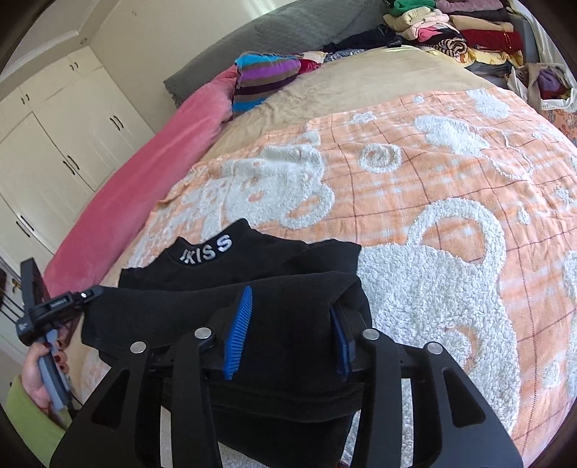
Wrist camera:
### Which of the two, the point at (302, 259) or the striped pillow at (263, 79), is further from the camera?
The striped pillow at (263, 79) is the more distant one.

### Tell which is farther away: the point at (209, 297) or the point at (396, 208).
It's the point at (396, 208).

### Which is more close to camera, the point at (153, 254) or the point at (201, 301)?
The point at (201, 301) is in front.

### I want to know how far the point at (349, 246) is from the camera.
About 16.9 cm from the camera.

